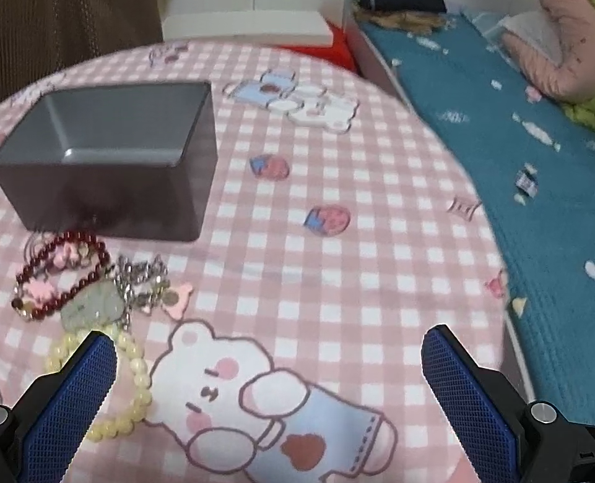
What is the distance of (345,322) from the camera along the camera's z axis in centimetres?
22.0

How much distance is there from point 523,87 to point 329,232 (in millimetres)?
1241

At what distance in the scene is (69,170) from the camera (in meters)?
0.193

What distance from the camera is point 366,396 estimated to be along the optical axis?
0.193 meters

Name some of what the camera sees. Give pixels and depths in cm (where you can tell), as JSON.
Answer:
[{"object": "teal cover", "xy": [581, 204], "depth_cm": 74.5}, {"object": "yellow bracelet", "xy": [123, 396]}]

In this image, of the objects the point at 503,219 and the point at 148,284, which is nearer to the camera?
the point at 148,284

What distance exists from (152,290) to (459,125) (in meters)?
0.879

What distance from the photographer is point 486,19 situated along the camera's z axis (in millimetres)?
1339

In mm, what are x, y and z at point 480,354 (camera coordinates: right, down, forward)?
(113, 69, 209)

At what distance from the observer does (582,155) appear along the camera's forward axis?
879 millimetres

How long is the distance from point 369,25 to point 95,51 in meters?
0.976

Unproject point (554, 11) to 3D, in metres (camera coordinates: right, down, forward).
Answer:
(0.966, -0.819, 0.972)

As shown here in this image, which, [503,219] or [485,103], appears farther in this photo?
[485,103]

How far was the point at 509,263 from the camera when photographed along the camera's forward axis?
61.9 centimetres

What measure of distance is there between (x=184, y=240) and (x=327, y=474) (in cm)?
16.8

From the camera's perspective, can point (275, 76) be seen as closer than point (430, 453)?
No

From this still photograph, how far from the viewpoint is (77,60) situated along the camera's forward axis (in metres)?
0.707

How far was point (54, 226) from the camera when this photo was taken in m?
0.235
